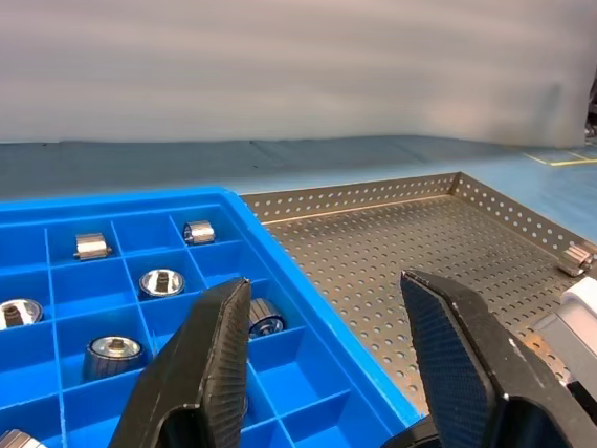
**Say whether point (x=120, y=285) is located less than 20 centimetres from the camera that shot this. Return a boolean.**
False

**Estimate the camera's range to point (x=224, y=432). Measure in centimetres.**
7.1 centimetres

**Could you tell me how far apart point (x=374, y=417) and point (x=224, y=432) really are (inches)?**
7.8 inches

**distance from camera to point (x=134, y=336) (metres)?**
0.289 metres

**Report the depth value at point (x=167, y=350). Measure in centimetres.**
7.4 centimetres

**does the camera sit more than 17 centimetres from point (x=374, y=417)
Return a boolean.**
True

